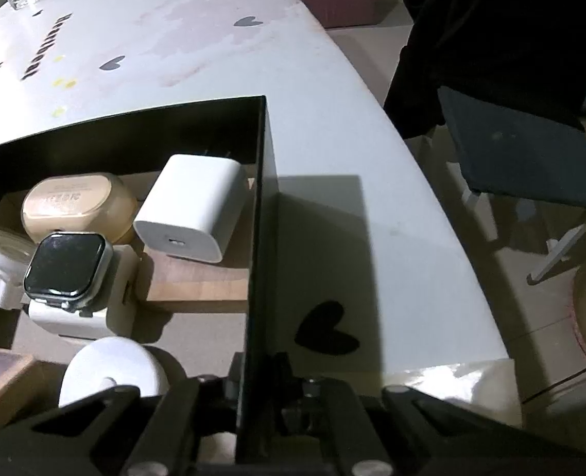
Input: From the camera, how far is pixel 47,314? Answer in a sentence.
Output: Its depth is about 6.1 in.
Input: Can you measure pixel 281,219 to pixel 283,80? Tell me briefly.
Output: Just about 5.6 in.
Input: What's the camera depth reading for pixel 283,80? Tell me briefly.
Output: 11.6 in.
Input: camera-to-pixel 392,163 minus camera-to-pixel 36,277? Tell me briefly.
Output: Roughly 3.3 in farther from the camera.
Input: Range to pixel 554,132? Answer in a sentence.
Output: Pixel 554,132 sits about 28.3 in away.
